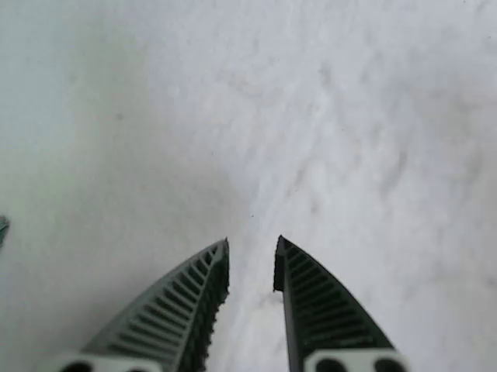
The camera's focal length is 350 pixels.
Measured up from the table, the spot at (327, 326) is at 0.08 m.
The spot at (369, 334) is 0.08 m above the table.
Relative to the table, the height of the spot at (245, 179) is 0.00 m.
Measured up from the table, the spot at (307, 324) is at 0.08 m.
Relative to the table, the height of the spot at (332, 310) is 0.07 m.
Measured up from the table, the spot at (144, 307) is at 0.08 m.
